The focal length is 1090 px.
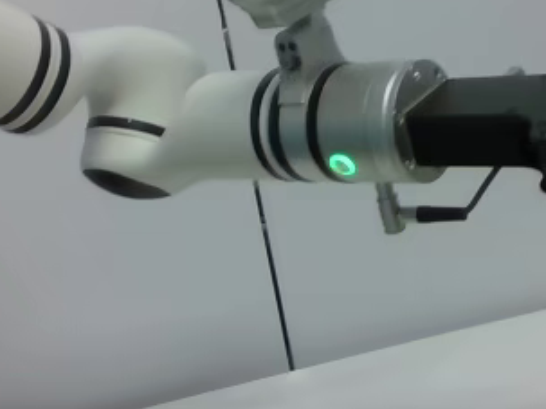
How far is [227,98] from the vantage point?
563mm

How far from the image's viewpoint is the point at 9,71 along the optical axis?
0.544 metres

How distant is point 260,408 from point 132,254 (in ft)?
0.525

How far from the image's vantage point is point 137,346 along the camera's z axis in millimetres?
842

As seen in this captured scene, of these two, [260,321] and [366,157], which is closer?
[366,157]

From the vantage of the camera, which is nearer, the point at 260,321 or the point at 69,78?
the point at 69,78

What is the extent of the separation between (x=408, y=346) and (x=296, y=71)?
0.360 metres

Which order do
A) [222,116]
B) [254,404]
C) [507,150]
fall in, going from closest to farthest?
1. [507,150]
2. [222,116]
3. [254,404]

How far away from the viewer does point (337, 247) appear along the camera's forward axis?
0.856 m

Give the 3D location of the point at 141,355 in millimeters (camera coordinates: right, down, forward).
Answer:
(-99, 115, 843)

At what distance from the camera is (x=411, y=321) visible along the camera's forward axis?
868mm

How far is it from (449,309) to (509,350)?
0.338 feet

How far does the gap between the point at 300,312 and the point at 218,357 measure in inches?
2.80

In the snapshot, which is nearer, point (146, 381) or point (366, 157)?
point (366, 157)

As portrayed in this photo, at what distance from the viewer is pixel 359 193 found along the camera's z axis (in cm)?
85.2

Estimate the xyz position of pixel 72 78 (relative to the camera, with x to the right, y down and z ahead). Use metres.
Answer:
(-0.103, -0.065, 0.572)

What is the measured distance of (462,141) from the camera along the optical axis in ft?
1.552

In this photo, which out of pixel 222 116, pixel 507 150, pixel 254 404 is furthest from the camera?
pixel 254 404

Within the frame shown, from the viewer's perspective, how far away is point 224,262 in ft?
2.761

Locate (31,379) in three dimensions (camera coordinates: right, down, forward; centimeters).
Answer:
(-17.9, 13.0, 83.7)

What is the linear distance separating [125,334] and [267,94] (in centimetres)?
35.2

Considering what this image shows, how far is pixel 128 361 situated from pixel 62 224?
11.6 centimetres

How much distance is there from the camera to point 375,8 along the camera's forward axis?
0.837m
